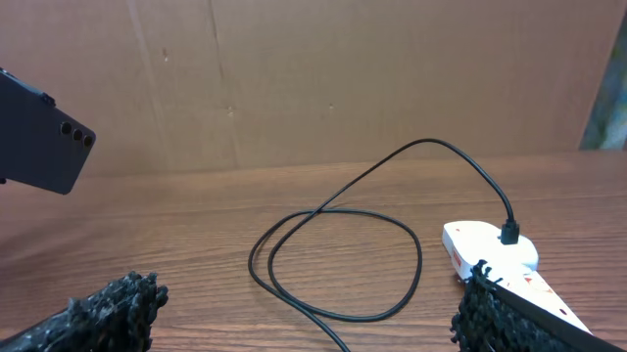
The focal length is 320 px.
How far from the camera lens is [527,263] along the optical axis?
0.931 ft

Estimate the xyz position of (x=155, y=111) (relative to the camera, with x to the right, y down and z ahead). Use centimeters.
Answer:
(-30.1, -12.2, 61.4)

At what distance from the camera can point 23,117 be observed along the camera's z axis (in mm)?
278

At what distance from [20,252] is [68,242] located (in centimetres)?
6.0

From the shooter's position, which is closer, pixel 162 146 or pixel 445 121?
pixel 445 121

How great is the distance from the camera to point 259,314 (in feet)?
1.04

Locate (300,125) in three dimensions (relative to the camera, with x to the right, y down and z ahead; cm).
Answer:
(-2.0, -9.5, 61.4)

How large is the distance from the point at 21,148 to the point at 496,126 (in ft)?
2.27

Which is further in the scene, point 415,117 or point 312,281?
point 415,117

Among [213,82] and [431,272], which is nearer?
[431,272]

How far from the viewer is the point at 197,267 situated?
0.39 meters

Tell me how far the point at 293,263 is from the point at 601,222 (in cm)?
39.8

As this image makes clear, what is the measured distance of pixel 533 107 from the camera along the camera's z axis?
0.58m

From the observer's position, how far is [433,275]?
347mm

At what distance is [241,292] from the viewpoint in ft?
1.13

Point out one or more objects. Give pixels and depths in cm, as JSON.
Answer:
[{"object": "brown cardboard wall", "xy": [323, 79], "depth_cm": 57.7}, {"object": "socket", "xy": [490, 250], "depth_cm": 29.3}]

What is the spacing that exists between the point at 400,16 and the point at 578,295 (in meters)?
0.46

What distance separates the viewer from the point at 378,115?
60.0cm
